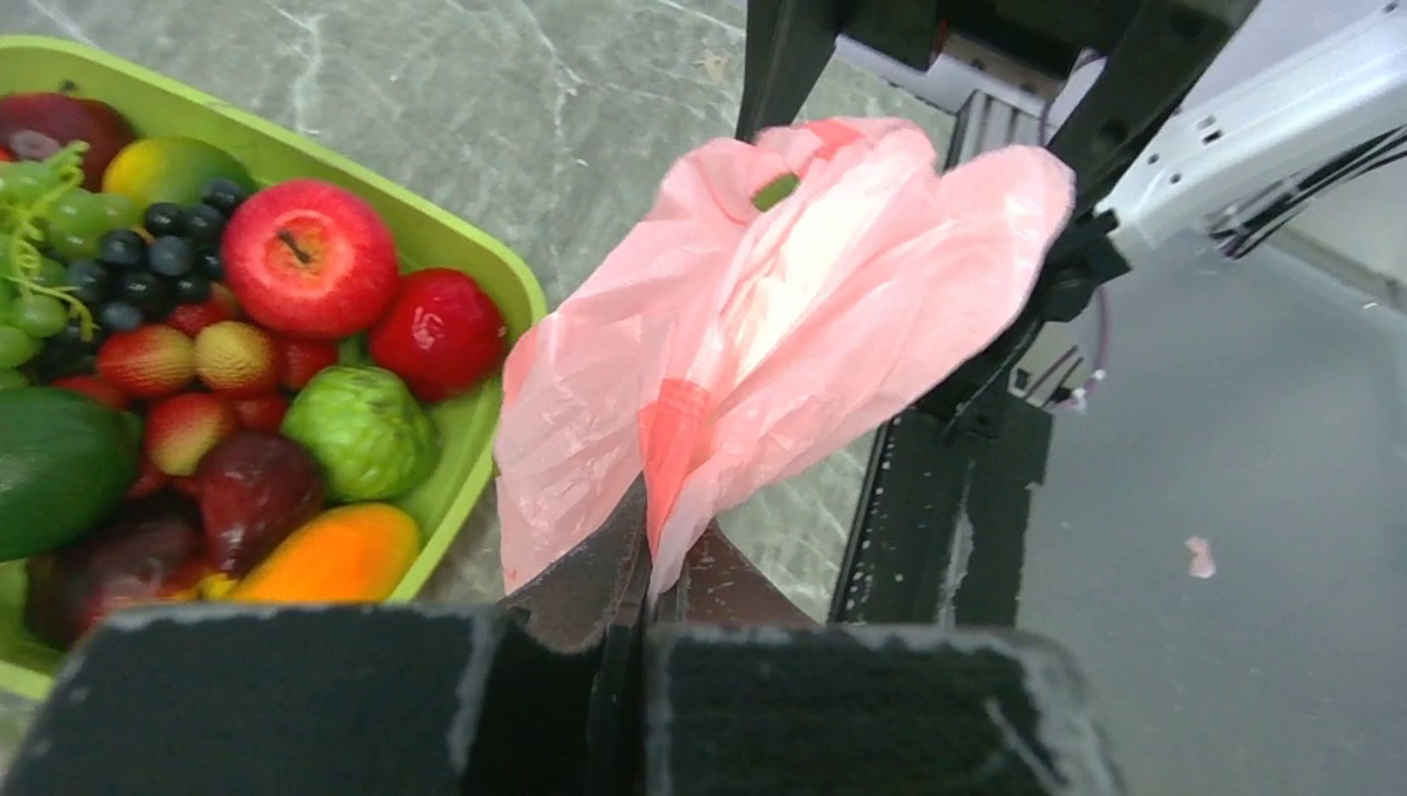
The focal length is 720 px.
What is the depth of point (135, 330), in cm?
33.3
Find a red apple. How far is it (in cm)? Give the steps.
Pixel: (309, 247)
Edges: (311, 179), (311, 339)
Size in pixels = 339 − 179 = 160 px
Real size ≈ 7.6 cm
Distance from the camera = focal length × real size ÷ size in pixels = 720 × 7.6 ÷ 160 = 34.2 cm
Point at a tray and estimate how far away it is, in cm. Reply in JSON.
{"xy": [168, 108], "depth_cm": 40.0}
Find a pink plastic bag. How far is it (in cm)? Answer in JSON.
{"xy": [759, 327], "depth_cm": 11.8}
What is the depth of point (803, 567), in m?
0.456
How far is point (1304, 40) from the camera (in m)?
0.585
